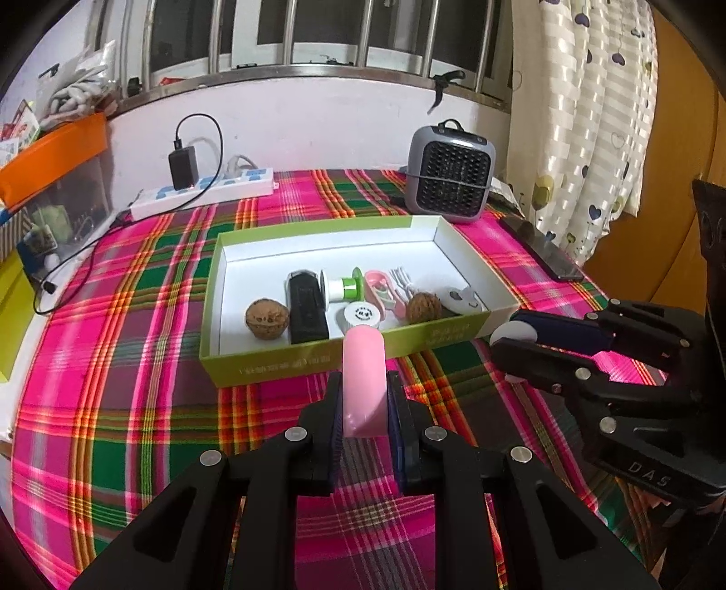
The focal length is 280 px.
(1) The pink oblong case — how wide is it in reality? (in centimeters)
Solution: 1.7 cm.
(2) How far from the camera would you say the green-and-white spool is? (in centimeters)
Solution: 21.5 cm.
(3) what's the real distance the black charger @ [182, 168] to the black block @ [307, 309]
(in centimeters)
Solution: 35.7 cm.
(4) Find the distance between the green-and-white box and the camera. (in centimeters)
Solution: 16.1 cm.
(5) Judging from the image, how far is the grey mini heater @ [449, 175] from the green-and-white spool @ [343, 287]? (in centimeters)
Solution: 23.2 cm.
